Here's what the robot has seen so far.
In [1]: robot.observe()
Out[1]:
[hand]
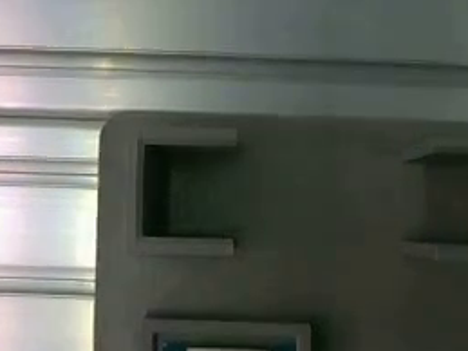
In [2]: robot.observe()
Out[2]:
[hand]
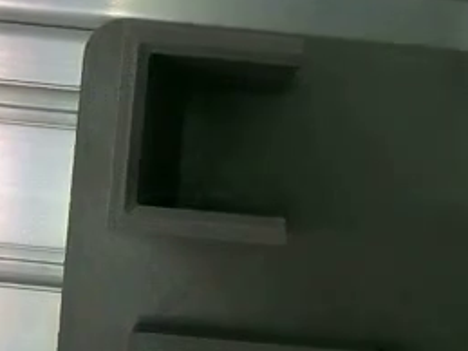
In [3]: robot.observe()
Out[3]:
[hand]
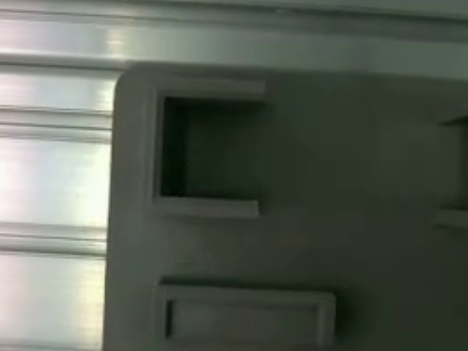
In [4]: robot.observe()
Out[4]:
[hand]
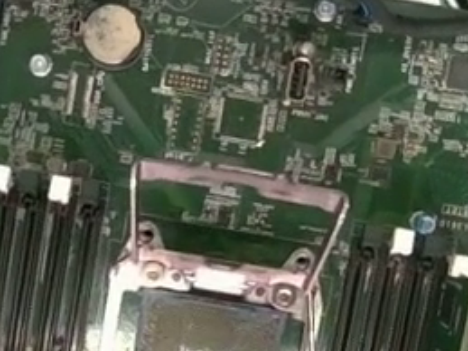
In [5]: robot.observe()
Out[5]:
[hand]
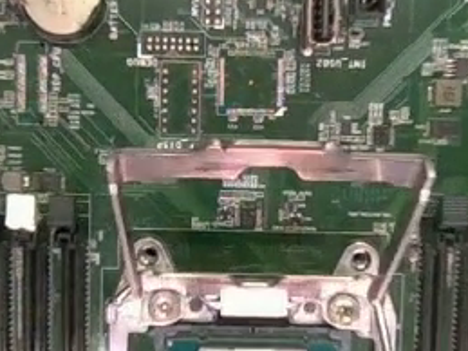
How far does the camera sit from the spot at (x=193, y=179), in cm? Around 19.2 centimetres
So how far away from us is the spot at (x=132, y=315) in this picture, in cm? Around 19.0 centimetres
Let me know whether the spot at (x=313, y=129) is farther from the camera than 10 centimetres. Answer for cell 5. Yes
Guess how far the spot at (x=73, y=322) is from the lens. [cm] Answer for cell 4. Around 25.6 centimetres
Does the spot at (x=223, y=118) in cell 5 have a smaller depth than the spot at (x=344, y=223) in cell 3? Yes
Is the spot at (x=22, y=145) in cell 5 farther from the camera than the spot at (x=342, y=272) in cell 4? No
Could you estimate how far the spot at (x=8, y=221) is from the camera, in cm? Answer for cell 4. Around 25.3 centimetres
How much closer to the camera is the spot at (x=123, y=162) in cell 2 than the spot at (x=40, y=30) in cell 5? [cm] 5.4 centimetres
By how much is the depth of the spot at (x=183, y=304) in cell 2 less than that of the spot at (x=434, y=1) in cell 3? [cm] 7.7 centimetres
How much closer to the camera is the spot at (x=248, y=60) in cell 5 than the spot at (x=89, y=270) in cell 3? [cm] 5.1 centimetres
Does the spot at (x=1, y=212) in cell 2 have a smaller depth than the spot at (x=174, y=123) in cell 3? Yes
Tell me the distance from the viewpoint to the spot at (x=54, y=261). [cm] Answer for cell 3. Around 24.1 centimetres
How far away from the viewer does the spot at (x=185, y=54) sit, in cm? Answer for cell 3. Around 24.2 centimetres
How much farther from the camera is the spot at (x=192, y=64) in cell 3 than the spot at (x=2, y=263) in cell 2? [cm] 6.8 centimetres
